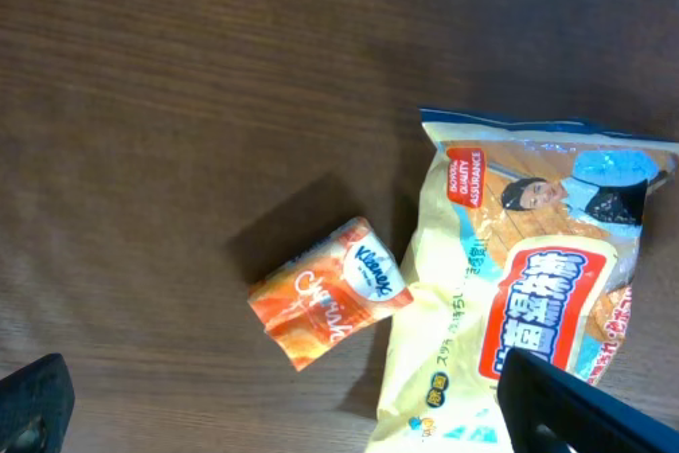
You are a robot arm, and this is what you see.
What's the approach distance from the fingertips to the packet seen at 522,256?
approx. 11.7 cm
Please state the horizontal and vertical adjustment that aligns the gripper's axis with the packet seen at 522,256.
11.7 cm right, 3.9 cm down
